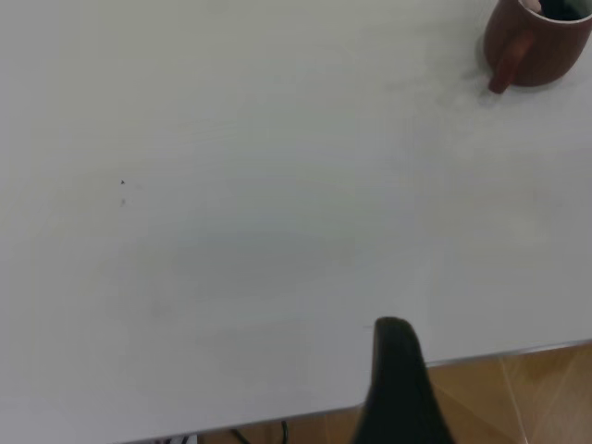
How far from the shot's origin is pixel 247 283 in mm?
498

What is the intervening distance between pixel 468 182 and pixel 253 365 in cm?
26.2

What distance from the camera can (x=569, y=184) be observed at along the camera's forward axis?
539mm

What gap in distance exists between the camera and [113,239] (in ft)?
1.689

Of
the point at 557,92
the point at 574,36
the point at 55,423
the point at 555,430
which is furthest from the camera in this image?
the point at 555,430

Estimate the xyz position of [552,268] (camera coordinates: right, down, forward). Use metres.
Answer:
(0.221, 0.035, 0.505)

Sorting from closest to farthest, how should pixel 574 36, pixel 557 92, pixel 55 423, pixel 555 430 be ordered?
pixel 55 423 < pixel 574 36 < pixel 557 92 < pixel 555 430

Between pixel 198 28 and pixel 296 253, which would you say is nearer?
pixel 296 253

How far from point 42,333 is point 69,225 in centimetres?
10.0

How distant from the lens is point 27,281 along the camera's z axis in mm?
498

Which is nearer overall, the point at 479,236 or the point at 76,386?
the point at 76,386

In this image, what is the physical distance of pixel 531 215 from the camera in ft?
1.724

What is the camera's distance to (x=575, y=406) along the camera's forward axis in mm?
1447

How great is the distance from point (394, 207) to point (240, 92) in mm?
198

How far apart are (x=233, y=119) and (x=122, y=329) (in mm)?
229

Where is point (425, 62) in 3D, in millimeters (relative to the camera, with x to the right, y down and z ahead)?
(130, -175, 598)

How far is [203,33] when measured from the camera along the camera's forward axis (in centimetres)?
61.3

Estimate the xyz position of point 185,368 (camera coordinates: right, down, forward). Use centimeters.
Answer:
(-9.6, 11.5, 46.8)

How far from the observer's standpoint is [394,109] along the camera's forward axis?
57.4cm

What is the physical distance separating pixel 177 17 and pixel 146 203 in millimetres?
227

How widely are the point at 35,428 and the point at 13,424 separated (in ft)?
0.061

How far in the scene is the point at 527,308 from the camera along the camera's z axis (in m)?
0.490

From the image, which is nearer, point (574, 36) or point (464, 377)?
point (574, 36)
